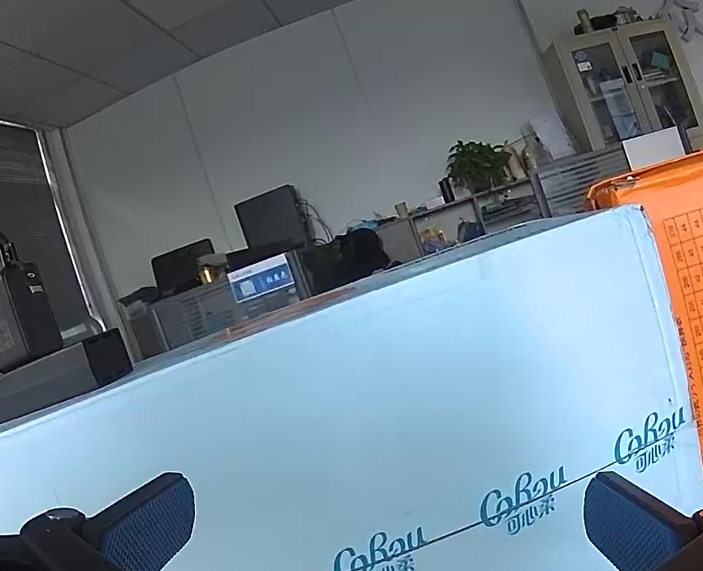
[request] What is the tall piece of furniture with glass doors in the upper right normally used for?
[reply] Storing and displaying things
[request] Estimate the distance between the camera and the long carton located at x=325, y=410. Give it in centimetres.
[reply] 30
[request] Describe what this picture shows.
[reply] A tilted view of an office, with a large pale blue box between two dark gripper fingers in front, an orange box to the right, and desks, monitors, a plant and a cabinet behind.
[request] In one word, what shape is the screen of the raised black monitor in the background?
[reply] Rectangular
[request] Depth of point x=569, y=11 minus depth of point x=262, y=432 (centimetres)?
[reply] 325
[request] What is the distance between the camera and point x=655, y=192 (centimetres)?
[reply] 36
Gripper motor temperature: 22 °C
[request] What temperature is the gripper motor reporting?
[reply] The gripper motor is reporting 22 °C.
